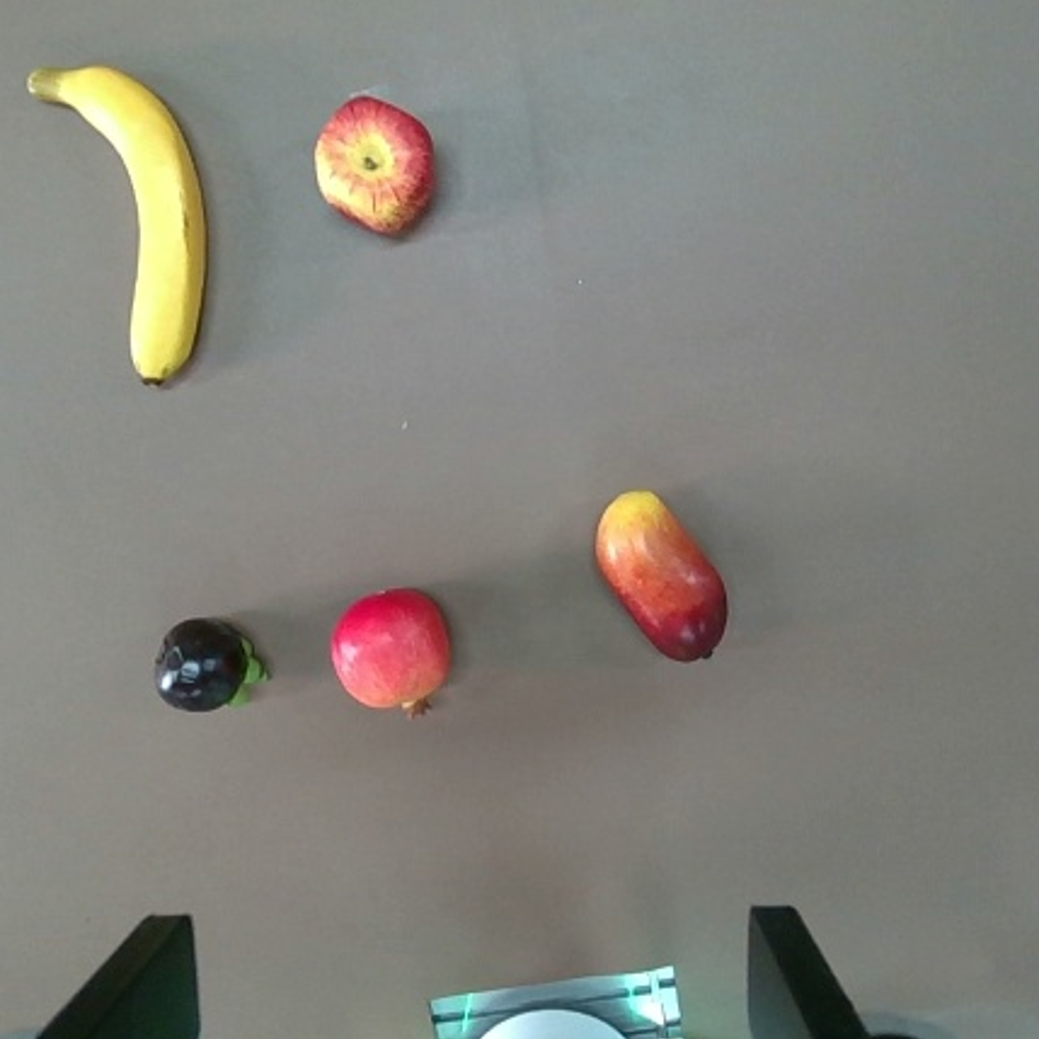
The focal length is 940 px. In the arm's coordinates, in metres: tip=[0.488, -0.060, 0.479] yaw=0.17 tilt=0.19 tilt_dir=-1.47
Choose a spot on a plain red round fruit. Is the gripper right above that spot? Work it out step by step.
Plain red round fruit: at (393, 638)
Spot straight below the gripper: (530, 470)
Gap right in the picture ≈ -0.088 m
Gap up in the picture ≈ -0.095 m
Picture right, in the arm's axes = (cos(yaw), sin(yaw)) = (cos(0.17), sin(0.17)) = (0.986, 0.169)
Picture up, in the arm's axes = (-sin(yaw), cos(yaw)) = (-0.169, 0.986)
Move = gap right * picture right + gap up * picture up = -0.088 * (0.986, 0.169) + (-0.095) * (-0.169, 0.986) = (-0.071, -0.109) m
Target = tip + move = (0.488, -0.060) + (-0.071, -0.109) = (0.417, -0.169) m
Distance to move = sqrt((-0.071)^2 + (-0.109)^2) = 0.130 m
Lined up (within 0.02 m)? 0.130 >= 0.02, so no
